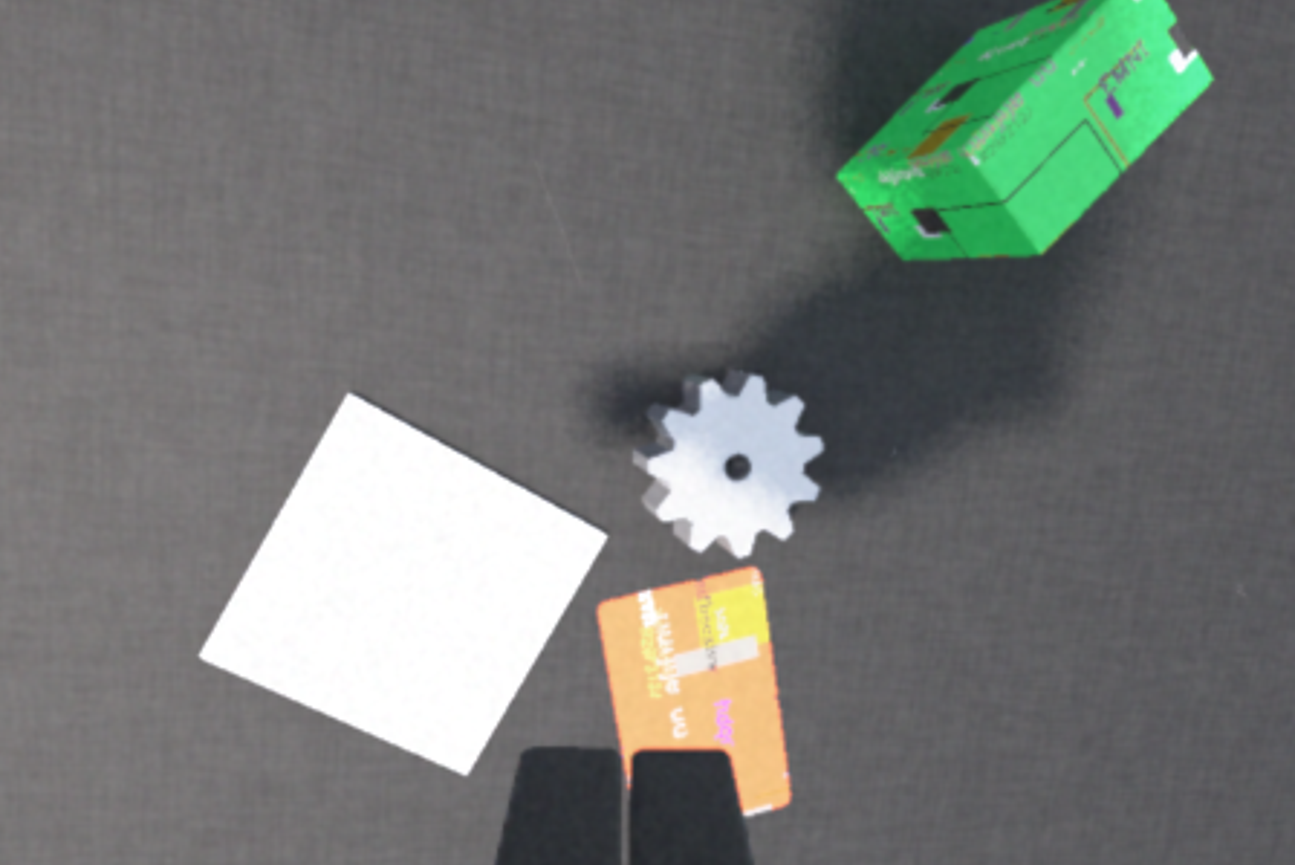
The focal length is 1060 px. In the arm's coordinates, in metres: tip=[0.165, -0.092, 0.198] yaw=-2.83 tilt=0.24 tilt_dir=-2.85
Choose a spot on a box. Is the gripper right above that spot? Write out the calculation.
Box: pixel (1027, 125)
Going straight down, the gripper lands at: (487, 520)
Error right in the picture ≈ 0.123 m
Error up in the picture ≈ 0.108 m
Picture right, in the arm's axes = (cos(yaw), sin(yaw)) = (cos(-2.83), sin(-2.83)) = (-0.952, -0.307)
Picture up, in the arm's axes = (-sin(yaw), cos(yaw)) = (0.307, -0.952)
Move = error right · picture right + error up · picture up = 0.123 · (-0.952, -0.307) + 0.108 · (0.307, -0.952) = (-0.084, -0.141) m
Target = tip + move = (0.165, -0.092) + (-0.084, -0.141) = (0.081, -0.233) m
Distance to move = √((-0.084)² + (-0.141)²) = 0.164 m
Lined up (within 0.02 m)? 0.164 ≥ 0.02, so no
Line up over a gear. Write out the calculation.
Gear: pixel (750, 473)
Going straight down, the gripper lands at: (487, 520)
Error right in the picture ≈ 0.076 m
Error up in the picture ≈ 0.014 m
Picture right, in the arm's axes = (cos(yaw), sin(yaw)) = (cos(-2.83), sin(-2.83)) = (-0.952, -0.307)
Picture up, in the arm's axes = (-sin(yaw), cos(yaw)) = (0.307, -0.952)
Move = error right · picture right + error up · picture up = 0.076 · (-0.952, -0.307) + 0.014 · (0.307, -0.952) = (-0.068, -0.037) m
Target = tip + move = (0.165, -0.092) + (-0.068, -0.037) = (0.097, -0.129) m
Distance to move = √((-0.068)² + (-0.037)²) = 0.077 m
Lined up to begin with (within 0.02 m)? 0.077 ≥ 0.02, so no
